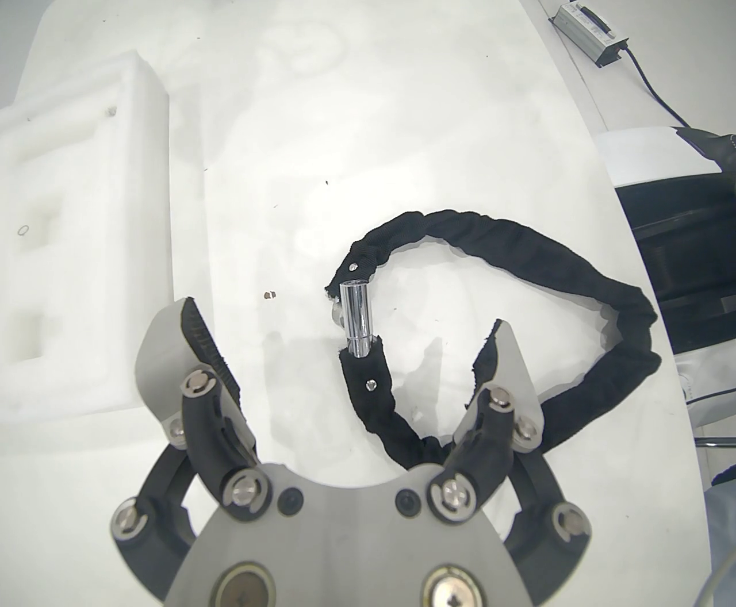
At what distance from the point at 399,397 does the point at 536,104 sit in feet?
0.910

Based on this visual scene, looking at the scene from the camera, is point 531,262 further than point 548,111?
No

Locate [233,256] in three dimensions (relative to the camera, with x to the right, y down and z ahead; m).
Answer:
(-0.097, -0.042, 0.224)

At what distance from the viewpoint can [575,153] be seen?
218 mm

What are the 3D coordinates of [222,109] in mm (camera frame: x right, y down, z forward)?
(-125, -190, 253)

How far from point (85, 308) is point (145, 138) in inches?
6.08

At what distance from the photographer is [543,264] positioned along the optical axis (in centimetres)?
18.9

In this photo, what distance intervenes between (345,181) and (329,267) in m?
0.076

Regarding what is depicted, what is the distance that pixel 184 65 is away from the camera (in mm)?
268

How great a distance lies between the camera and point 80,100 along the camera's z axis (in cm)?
23.5

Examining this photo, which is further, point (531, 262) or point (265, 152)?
point (265, 152)

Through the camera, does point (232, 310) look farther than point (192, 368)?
Yes

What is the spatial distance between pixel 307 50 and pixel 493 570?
14.82 inches

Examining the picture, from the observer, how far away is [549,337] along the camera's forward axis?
19.3 cm

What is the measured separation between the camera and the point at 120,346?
6.99 inches

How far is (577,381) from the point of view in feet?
0.611

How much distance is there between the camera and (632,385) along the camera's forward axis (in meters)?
0.161

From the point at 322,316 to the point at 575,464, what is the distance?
0.667ft

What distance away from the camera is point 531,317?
0.197m

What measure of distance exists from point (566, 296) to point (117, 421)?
0.356 meters

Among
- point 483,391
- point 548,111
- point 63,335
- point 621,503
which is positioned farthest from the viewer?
point 548,111

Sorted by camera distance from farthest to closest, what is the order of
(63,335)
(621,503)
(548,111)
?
1. (548,111)
2. (63,335)
3. (621,503)

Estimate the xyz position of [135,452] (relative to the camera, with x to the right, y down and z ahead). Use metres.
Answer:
(-0.166, 0.110, 0.200)
